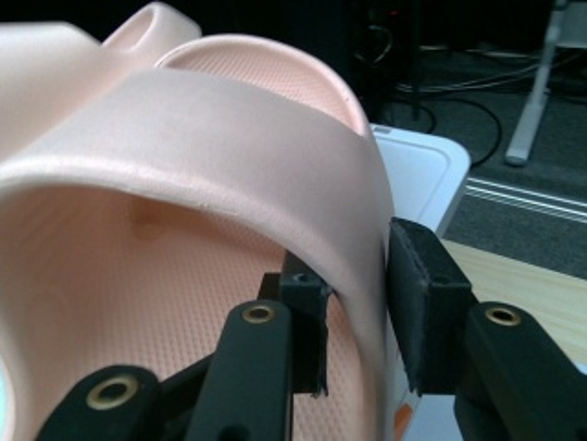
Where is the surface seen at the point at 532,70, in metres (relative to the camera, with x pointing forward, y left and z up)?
(1.620, -1.013, 0.633)

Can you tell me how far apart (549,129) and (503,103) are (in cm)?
23.0

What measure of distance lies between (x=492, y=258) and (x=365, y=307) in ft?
1.130

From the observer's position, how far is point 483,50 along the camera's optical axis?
6.200 ft

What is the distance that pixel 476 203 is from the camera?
4.202 ft

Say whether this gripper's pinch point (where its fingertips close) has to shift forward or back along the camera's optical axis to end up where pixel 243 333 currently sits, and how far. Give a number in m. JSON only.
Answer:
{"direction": "back", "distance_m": 0.048}

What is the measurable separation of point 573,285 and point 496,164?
1.170 metres

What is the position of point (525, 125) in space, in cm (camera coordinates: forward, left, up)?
(142.5, -86.2, 35.1)

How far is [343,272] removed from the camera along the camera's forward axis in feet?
0.257

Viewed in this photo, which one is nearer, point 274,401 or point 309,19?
point 274,401

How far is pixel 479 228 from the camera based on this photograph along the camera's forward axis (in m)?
1.210

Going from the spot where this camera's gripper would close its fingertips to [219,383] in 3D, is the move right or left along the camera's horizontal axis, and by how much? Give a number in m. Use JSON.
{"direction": "left", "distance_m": 0.025}

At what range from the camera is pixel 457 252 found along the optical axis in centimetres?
38.7

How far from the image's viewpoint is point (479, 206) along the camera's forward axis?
126.6 centimetres

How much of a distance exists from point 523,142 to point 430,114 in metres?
0.405

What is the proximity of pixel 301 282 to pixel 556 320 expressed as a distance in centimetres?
33.8

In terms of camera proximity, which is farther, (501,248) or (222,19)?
(222,19)

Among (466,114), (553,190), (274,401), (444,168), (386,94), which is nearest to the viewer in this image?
(274,401)

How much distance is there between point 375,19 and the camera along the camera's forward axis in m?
1.591

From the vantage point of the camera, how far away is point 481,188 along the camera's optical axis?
1.316 meters

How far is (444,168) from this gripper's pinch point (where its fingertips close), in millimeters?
106

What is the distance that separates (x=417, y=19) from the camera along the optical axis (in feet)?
4.027

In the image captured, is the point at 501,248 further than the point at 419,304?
Yes

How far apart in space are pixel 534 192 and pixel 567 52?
0.789 meters

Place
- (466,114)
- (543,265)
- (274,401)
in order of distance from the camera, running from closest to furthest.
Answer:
(274,401), (543,265), (466,114)

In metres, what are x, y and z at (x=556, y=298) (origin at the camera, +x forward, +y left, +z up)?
(0.334, -0.230, -0.068)

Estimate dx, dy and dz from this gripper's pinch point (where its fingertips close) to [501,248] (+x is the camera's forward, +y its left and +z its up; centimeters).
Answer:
(103.5, -60.3, -7.8)
